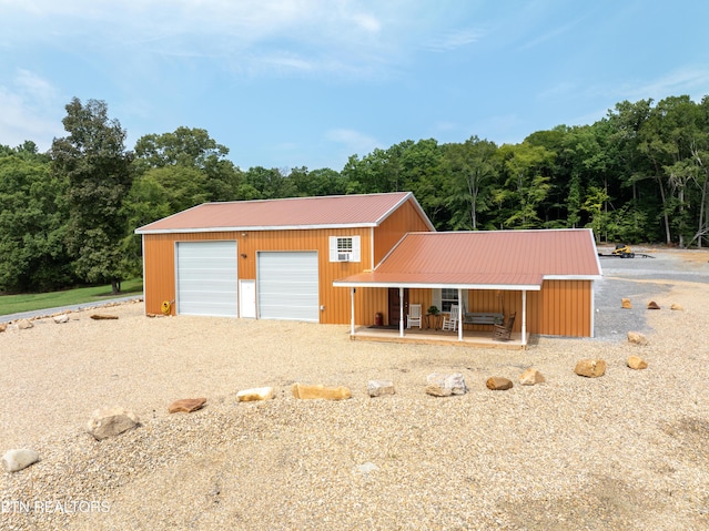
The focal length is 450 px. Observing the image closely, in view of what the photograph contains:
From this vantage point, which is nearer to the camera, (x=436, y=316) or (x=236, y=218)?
(x=436, y=316)

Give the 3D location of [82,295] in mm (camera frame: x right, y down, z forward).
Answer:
(-19317, 2127, 31822)

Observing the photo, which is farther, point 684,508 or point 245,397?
point 245,397

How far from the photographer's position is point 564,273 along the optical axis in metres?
13.5

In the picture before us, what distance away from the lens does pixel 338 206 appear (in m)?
19.0

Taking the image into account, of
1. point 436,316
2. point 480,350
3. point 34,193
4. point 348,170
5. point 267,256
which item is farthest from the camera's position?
point 348,170

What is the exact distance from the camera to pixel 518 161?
5058 cm

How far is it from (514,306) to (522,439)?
8.17m

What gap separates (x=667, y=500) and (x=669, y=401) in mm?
3403

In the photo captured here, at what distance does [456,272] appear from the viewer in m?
14.3

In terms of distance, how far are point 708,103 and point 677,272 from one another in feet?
97.4

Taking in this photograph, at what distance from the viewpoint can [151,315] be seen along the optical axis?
19646 mm

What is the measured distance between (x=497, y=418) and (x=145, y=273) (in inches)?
692

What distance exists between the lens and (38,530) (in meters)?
4.77

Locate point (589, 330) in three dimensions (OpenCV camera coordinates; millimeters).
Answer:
(7027, 1954, 13391)

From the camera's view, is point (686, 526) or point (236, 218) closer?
point (686, 526)

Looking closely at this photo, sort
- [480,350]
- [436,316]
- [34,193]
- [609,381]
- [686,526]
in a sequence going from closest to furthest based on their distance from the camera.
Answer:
[686,526], [609,381], [480,350], [436,316], [34,193]

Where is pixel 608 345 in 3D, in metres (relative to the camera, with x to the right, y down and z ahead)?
(6.89, 2.17, 12.16)

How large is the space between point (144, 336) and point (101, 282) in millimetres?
34274

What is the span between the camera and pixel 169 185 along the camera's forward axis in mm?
37263

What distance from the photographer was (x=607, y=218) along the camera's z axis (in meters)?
50.8

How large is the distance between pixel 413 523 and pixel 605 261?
3979 centimetres

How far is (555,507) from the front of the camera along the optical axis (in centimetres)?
492
